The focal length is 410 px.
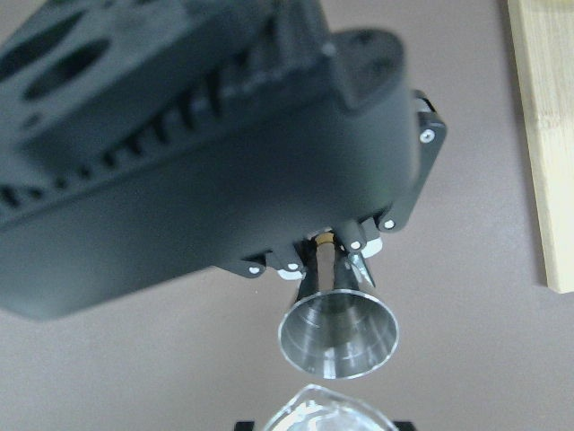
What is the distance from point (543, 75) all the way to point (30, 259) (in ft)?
1.191

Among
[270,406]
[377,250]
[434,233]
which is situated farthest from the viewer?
[270,406]

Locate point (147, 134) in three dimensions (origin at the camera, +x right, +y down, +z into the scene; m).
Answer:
(-0.023, -0.013, 0.068)

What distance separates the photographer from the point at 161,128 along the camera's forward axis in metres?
0.067

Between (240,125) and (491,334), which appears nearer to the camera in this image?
(240,125)

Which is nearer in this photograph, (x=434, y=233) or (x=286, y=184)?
(x=286, y=184)

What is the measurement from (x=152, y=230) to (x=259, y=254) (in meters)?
0.137

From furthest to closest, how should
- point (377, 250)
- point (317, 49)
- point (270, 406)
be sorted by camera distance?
point (270, 406) > point (377, 250) > point (317, 49)

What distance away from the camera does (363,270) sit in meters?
0.225

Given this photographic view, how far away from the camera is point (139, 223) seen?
67 millimetres

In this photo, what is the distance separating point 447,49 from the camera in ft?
1.092

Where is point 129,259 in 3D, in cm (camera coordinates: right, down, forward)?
(-2.8, 0.8, 7.2)

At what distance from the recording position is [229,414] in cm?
39.4

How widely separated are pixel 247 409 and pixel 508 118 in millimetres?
346

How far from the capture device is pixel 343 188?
0.074 meters

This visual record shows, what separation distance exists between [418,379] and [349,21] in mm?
317

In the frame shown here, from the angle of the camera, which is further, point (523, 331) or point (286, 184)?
point (523, 331)

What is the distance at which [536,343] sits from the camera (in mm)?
371

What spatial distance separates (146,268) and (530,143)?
0.349 metres

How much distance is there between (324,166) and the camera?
7.1 cm

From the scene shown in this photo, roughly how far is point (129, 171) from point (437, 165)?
0.327 metres

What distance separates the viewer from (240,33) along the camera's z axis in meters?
0.067

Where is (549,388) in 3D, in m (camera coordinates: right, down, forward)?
(0.239, 0.159, 0.377)
